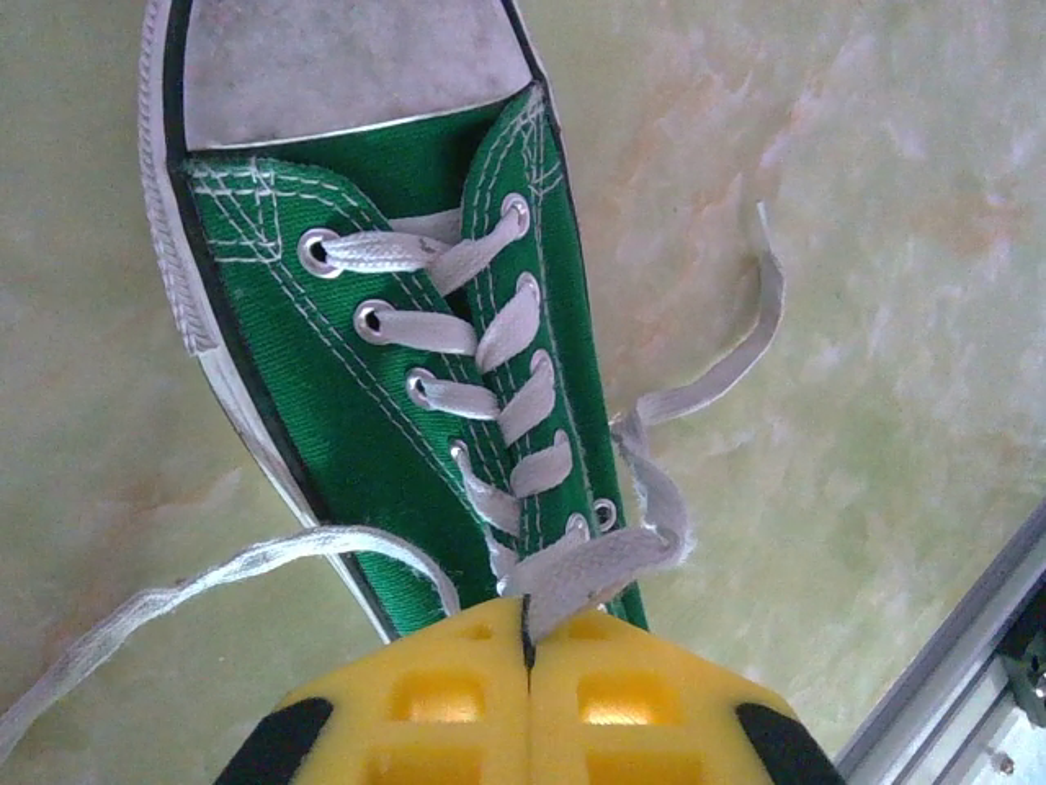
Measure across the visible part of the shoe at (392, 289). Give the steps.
True size ~ 8.9 cm
Edge pixels: (177, 324), (580, 259)
Size in the image = sqrt((580 - 177)**2 + (324 - 259)**2) = 408 px
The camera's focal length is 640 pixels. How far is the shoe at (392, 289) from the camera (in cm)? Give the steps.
Depth = focal length * true size / size in the image = 640 * 8.9 / 408 = 14.0 cm
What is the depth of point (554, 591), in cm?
8.3
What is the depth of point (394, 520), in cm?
14.2
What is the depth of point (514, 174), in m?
0.13
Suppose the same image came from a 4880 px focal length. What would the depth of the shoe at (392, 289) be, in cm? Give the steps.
Depth = focal length * true size / size in the image = 4880 * 8.9 / 408 = 106.5 cm
